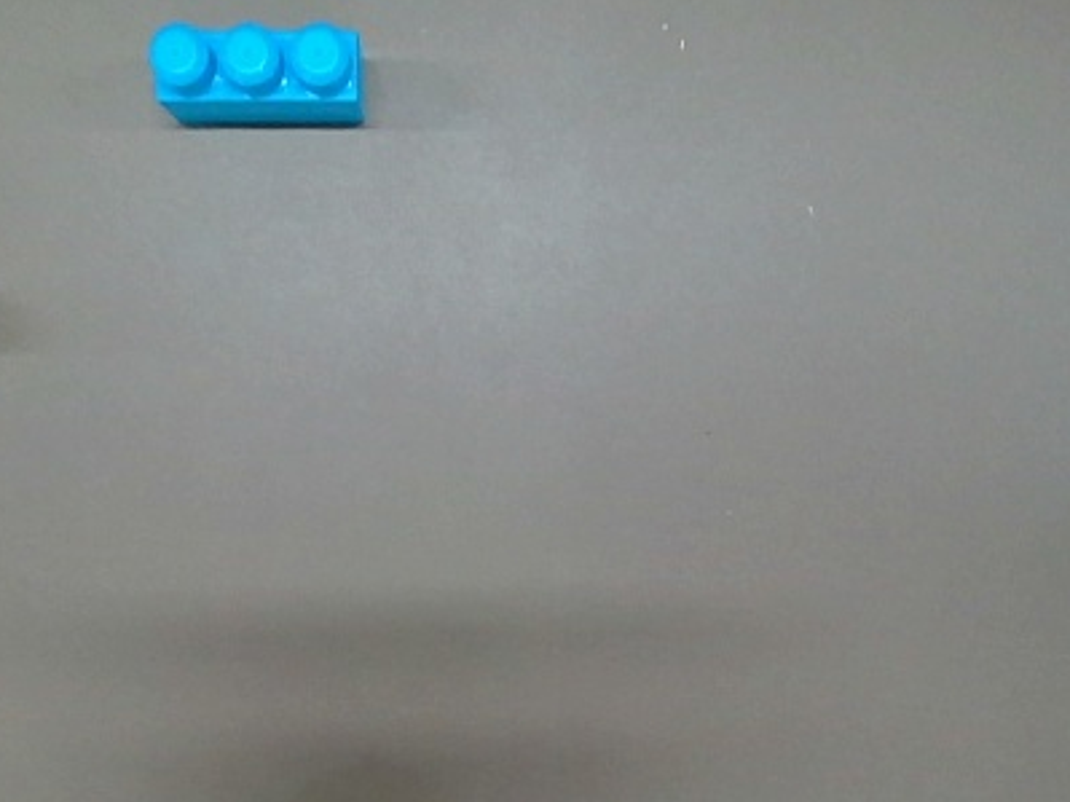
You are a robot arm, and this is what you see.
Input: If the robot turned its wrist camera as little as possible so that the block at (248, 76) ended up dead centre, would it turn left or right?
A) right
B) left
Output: B
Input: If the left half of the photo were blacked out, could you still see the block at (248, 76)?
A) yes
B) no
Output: B
